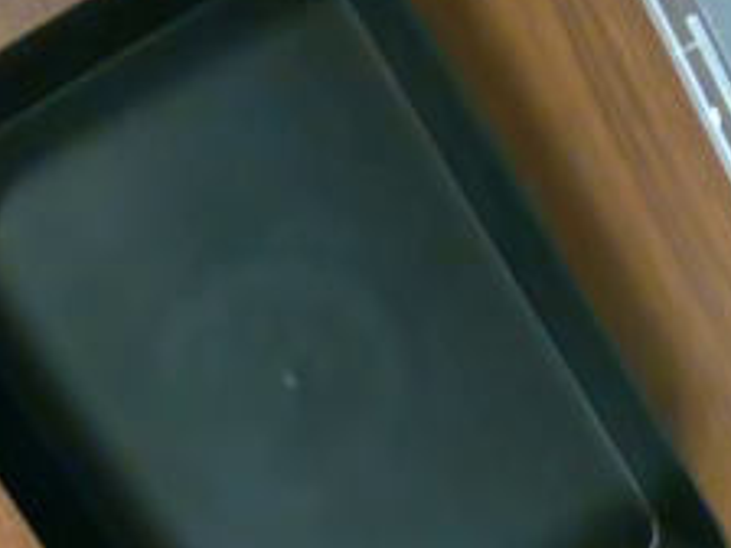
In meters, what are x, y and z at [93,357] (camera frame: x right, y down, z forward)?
(-0.093, 0.029, 0.361)

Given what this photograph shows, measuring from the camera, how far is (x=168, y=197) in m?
0.363

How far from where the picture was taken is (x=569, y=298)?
1.197 ft

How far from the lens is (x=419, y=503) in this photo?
0.370m

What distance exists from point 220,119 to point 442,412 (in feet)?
0.416

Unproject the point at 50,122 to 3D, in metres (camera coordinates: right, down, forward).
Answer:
(-0.106, -0.051, 0.360)

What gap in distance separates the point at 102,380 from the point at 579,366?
0.165 m

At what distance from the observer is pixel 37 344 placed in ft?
1.180

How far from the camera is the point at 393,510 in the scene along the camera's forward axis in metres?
0.369

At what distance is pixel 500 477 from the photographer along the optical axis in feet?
1.222

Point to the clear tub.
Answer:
(719,8)

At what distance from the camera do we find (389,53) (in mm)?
365

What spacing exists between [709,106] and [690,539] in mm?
153

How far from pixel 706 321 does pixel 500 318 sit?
2.96 inches

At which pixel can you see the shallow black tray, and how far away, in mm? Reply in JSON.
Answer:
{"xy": [292, 363], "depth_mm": 366}

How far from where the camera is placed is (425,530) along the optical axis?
370 mm
